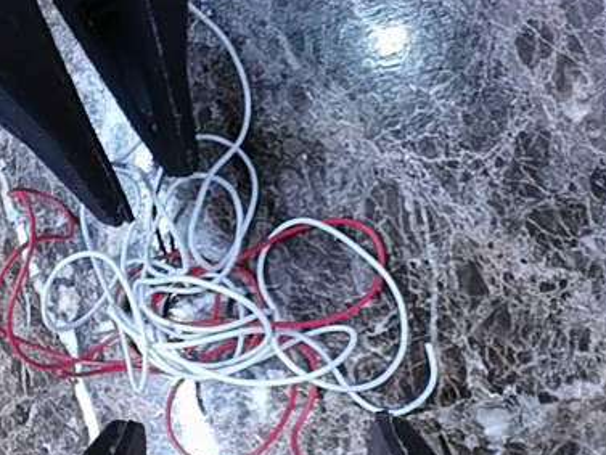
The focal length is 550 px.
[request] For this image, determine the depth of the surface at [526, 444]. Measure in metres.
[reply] 0.165
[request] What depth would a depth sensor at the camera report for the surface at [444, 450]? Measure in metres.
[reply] 0.170
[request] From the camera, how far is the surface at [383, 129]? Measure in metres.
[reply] 0.189
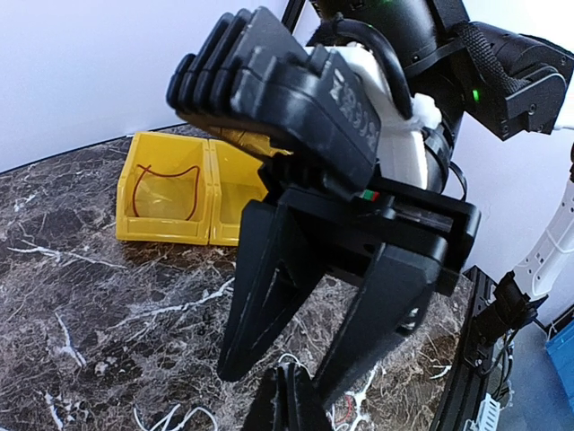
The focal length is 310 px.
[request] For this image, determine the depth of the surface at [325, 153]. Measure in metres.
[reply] 0.067
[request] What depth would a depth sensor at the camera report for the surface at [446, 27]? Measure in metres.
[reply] 0.117
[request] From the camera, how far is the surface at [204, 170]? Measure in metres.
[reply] 0.411
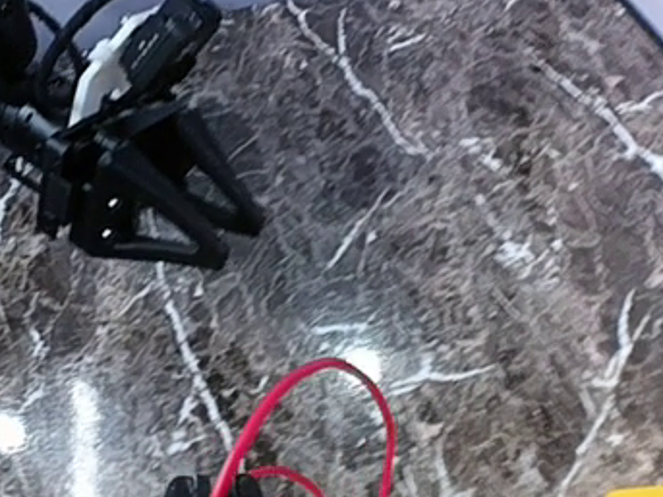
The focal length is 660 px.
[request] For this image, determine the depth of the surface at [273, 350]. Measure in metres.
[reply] 0.467
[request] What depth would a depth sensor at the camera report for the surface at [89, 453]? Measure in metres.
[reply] 0.430
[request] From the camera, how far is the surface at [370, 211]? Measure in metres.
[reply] 0.530
